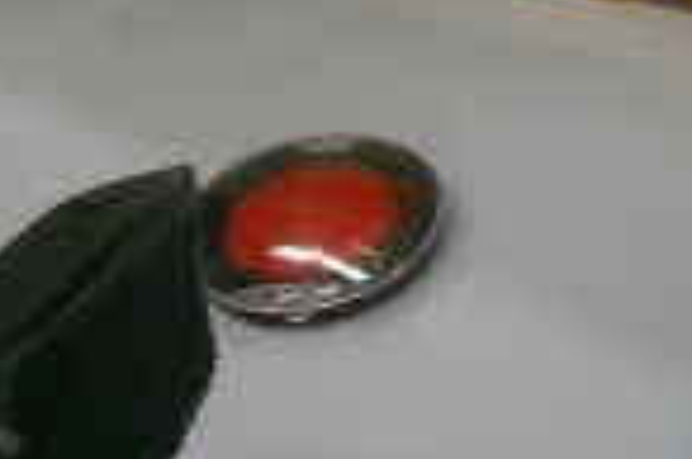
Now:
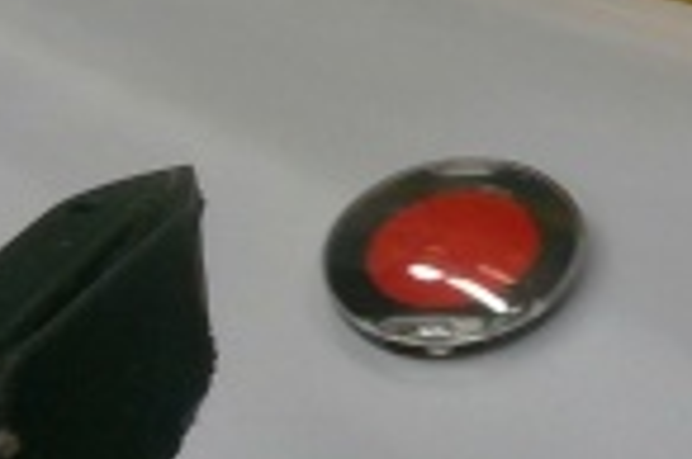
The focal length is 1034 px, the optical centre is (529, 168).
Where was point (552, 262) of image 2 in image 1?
[410, 230]
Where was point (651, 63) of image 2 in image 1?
[514, 43]
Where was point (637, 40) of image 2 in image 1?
[501, 22]
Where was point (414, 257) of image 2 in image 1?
[274, 230]
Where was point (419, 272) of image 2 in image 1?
[278, 244]
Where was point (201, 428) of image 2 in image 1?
hidden
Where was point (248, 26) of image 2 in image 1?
[110, 20]
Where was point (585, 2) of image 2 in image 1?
out of view
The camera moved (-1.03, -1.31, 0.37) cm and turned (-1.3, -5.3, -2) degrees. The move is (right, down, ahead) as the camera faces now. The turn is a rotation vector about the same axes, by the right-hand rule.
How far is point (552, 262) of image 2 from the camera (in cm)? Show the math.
In image 1: (410, 230)
Lens distortion: small
Without the rotation = (410, 230) rotated by (1.3, 5.3, 2) degrees = (505, 204)
Parallax in y = 204 - 262 = -58 px
Pixels from centre = 204 - 168 = 36 px
Depth = (focal length * move down - pixels from centre * move ahead) / parallax = (1034 * (-1.31) - 36 * 0.37) / (-58) = (-1354.54 - 13.32) / (-58) = -1367.86 / (-58) = 23.6 cm
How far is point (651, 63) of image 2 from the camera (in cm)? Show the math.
In image 1: (514, 43)
Lens distortion: small
Without the rotation = (514, 43) rotated by (1.3, 5.3, 2) degrees = (615, 20)
Parallax in y = 20 - 63 = -43 px
Pixels from centre = 20 - 168 = -148 px
Depth = (focal length * move down - pixels from centre * move ahead) / parallax = (1034 * (-1.31) - (-148) * 0.37) / (-43) = (-1354.54 - (-54.76)) / (-43) = -1299.78 / (-43) = 30.2 cm
